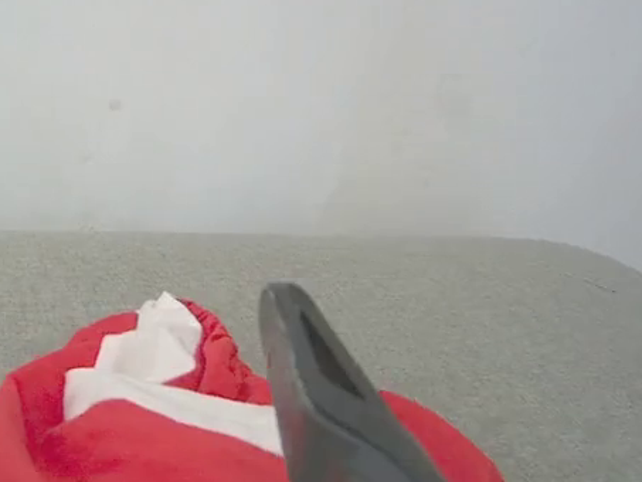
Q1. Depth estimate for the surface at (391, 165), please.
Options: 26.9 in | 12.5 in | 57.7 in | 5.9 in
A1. 26.9 in

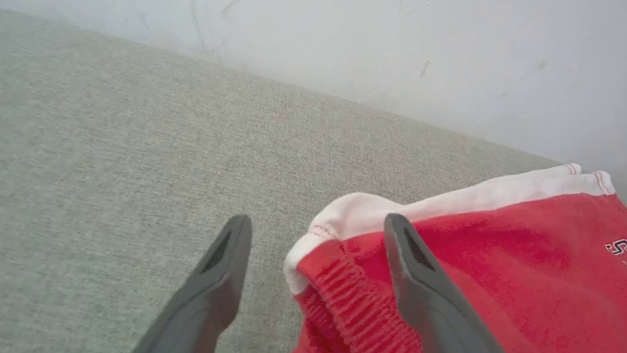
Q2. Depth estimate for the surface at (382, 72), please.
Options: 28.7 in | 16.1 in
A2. 16.1 in

